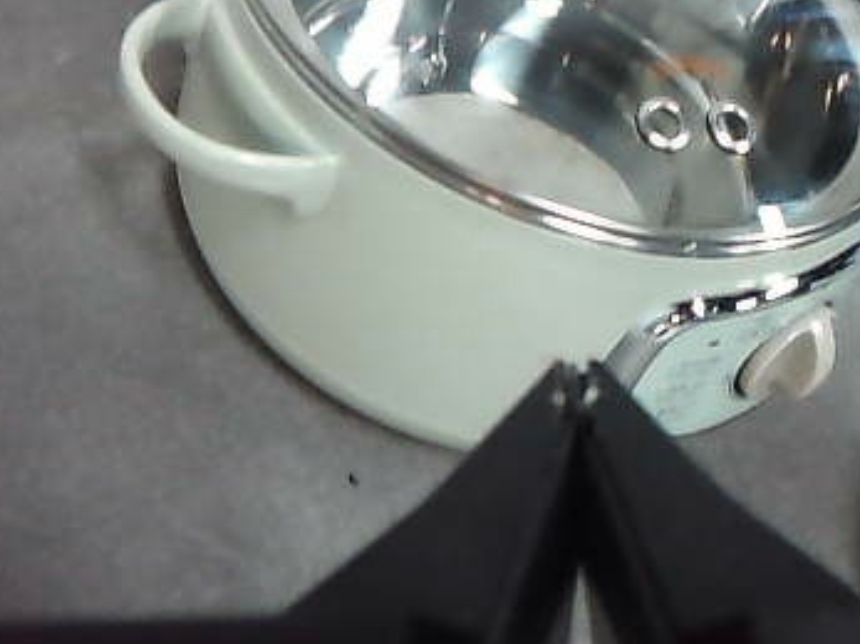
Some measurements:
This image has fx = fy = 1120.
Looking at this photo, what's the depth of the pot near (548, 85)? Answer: roughly 48.2 centimetres
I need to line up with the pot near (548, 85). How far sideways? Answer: left: 1.2 centimetres
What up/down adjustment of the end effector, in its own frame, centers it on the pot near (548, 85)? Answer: down: 6.2 centimetres
